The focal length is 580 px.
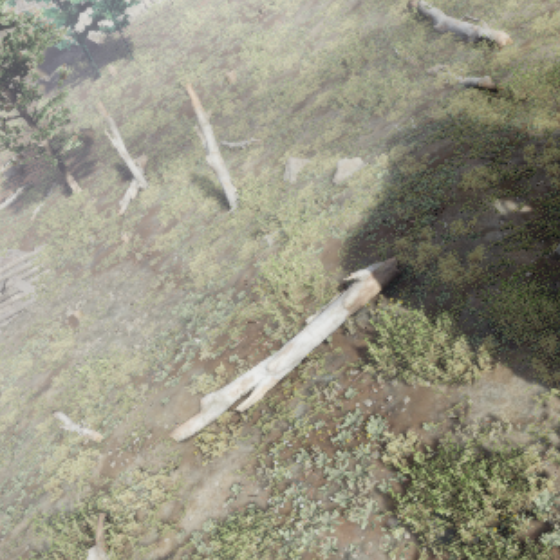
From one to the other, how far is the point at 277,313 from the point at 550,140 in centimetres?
716

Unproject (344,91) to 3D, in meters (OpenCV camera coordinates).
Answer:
(2.29, -6.20, 20.76)

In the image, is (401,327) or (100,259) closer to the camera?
(401,327)

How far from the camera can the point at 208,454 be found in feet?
34.2

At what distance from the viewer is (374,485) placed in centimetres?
863

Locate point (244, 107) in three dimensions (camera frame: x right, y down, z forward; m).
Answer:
(-1.29, -6.80, 25.37)

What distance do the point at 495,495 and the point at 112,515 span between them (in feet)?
22.7

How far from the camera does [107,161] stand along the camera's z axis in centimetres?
2847

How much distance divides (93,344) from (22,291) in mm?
7299

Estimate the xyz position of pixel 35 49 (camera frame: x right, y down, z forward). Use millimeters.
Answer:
(-9308, -8603, 25258)

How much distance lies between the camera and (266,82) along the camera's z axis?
2557 centimetres

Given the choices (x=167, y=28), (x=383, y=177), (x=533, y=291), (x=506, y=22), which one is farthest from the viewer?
(x=167, y=28)

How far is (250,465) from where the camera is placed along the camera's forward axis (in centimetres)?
1000

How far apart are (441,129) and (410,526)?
35.7 feet

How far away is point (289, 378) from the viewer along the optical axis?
11181mm

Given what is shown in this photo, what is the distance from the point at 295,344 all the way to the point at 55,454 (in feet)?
20.5

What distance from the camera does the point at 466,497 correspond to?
7.54 metres

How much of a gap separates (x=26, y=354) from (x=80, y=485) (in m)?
8.63

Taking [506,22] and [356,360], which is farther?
[506,22]

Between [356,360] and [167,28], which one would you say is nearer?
[356,360]

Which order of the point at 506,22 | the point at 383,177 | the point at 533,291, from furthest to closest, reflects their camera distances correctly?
the point at 506,22
the point at 383,177
the point at 533,291

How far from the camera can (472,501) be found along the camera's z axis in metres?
7.09

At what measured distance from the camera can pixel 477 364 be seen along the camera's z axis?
31.3 ft
